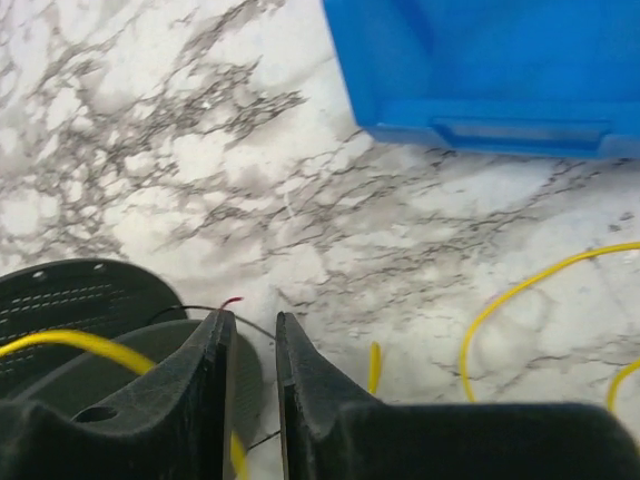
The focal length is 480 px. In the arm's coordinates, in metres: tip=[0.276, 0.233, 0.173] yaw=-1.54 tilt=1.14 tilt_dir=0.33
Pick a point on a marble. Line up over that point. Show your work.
Marble: at (545, 310)
Spot straight below the gripper: (416, 334)
Gap right in the image ~ 0.067 m
Gap up in the image ~ 0.010 m
Image right, in the arm's axes = (cos(yaw), sin(yaw)) = (cos(-1.54), sin(-1.54)) = (0.031, -1.000)
Image up, in the arm's axes = (-sin(yaw), cos(yaw)) = (1.000, 0.031)
Move = gap right * image right + gap up * image up = 0.067 * (0.031, -1.000) + 0.010 * (1.000, 0.031) = (0.012, -0.067) m
Target = tip + move = (0.276, 0.233) + (0.012, -0.067) = (0.288, 0.166) m
Distance to move = sqrt(0.012**2 + (-0.067)**2) = 0.068 m
Lined up before moving (within 0.02 m)? 0.068 >= 0.02, so no
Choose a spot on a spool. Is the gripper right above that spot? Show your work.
Spool: at (20, 310)
Spot straight below the gripper: (416, 334)
Gap right in the image ~ -0.116 m
Gap up in the image ~ 0.010 m
Image right, in the arm's axes = (cos(yaw), sin(yaw)) = (cos(-1.54), sin(-1.54)) = (0.031, -1.000)
Image up, in the arm's axes = (-sin(yaw), cos(yaw)) = (1.000, 0.031)
Move = gap right * image right + gap up * image up = -0.116 * (0.031, -1.000) + 0.010 * (1.000, 0.031) = (0.006, 0.116) m
Target = tip + move = (0.276, 0.233) + (0.006, 0.116) = (0.282, 0.349) m
Distance to move = sqrt(0.006**2 + 0.116**2) = 0.116 m
Lined up (within 0.02 m)? 0.116 >= 0.02, so no
